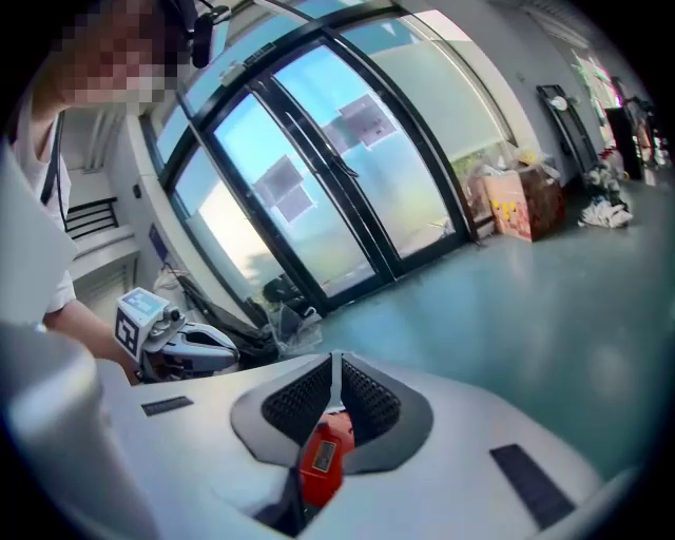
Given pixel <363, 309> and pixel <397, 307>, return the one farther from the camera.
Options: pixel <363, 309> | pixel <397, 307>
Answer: pixel <363, 309>
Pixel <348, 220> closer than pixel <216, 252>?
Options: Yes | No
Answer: Yes
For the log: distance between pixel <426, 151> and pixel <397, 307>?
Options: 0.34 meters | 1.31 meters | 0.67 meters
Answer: 1.31 meters
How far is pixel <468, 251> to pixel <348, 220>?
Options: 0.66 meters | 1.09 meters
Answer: 1.09 meters
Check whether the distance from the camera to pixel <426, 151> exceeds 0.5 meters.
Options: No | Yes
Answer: Yes
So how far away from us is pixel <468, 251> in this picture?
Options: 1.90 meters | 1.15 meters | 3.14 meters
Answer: 1.15 meters
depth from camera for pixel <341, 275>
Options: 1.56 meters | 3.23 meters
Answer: 1.56 meters
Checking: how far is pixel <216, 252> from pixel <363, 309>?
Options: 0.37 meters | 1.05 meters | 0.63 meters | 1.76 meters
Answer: 1.76 meters
